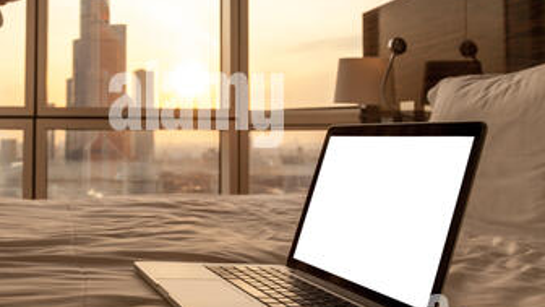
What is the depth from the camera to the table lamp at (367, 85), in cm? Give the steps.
Opposite edges: (363, 56), (363, 122)
Physical size across the line of sight ≈ 29.6 cm
Size in pixels = 122 − 56 = 66 px
Focal length ≈ 700 px
Depth = focal length × physical size ÷ size in pixels = 700 × 29.6 ÷ 66 = 313.9 cm
